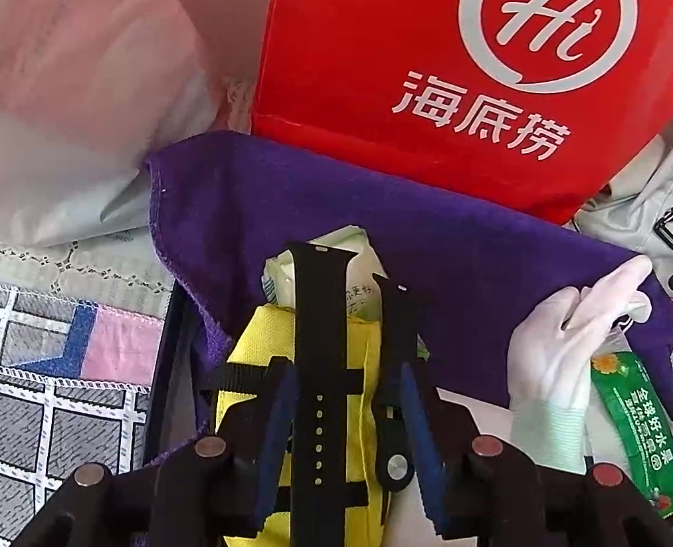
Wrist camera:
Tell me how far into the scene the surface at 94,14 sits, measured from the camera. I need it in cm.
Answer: 9.8
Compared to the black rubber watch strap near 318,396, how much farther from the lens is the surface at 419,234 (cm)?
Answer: 8.9
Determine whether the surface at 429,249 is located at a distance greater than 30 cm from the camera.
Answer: no
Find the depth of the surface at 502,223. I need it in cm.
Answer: 23.7
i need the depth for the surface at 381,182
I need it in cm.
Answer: 21.8
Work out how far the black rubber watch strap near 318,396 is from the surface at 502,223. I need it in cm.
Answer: 16.2
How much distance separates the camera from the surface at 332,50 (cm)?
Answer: 16.1
